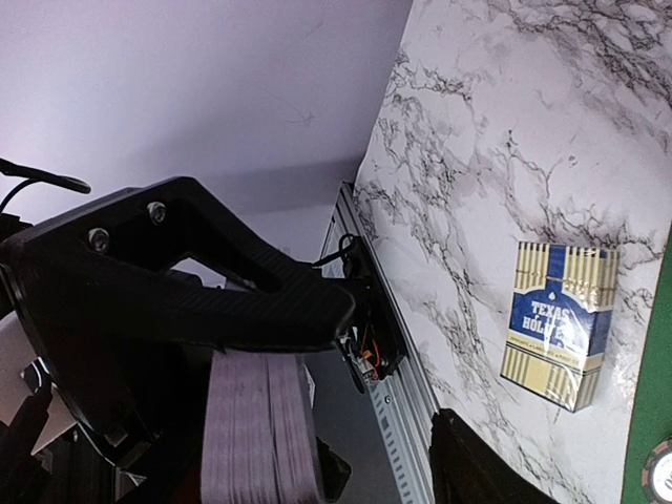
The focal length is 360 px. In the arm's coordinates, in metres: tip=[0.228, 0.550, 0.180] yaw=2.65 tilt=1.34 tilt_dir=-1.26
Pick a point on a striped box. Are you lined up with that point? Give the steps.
Striped box: pixel (565, 284)
Where the gripper would land if it went straight down: (620, 369)
Offset right in the picture ≈ -0.021 m
Offset up in the picture ≈ 0.051 m
Picture right, in the arm's axes = (cos(yaw), sin(yaw)) = (cos(2.65), sin(2.65)) = (-0.882, 0.472)
Picture up, in the arm's axes = (-sin(yaw), cos(yaw)) = (-0.472, -0.882)
Move = offset right * picture right + offset up * picture up = -0.021 * (-0.882, 0.472) + 0.051 * (-0.472, -0.882) = (-0.006, -0.055) m
Goal = tip + move = (0.228, 0.550) + (-0.006, -0.055) = (0.222, 0.495) m
Length of the move = sqrt((-0.006)^2 + (-0.055)^2) = 0.055 m
Lined up (within 0.02 m)? 0.055 >= 0.02, so no
